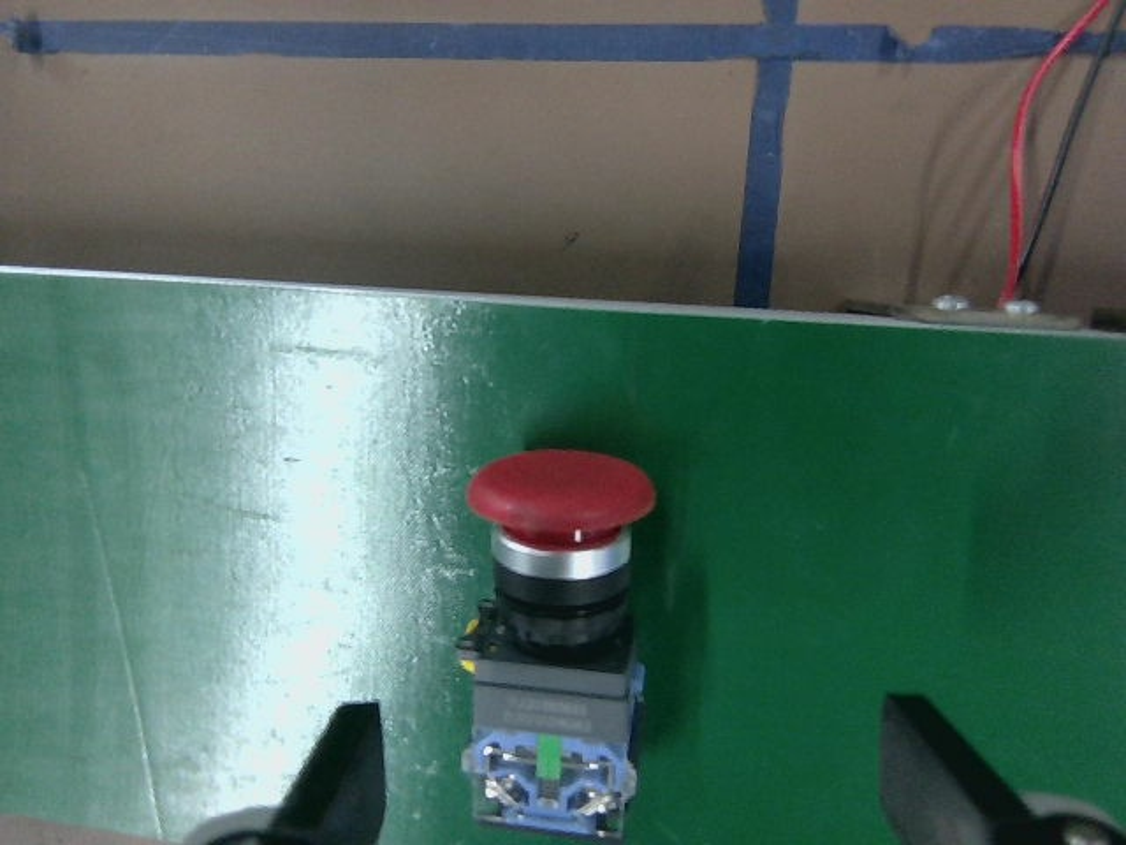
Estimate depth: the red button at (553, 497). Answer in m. 0.166 metres
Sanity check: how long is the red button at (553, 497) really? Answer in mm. 40 millimetres
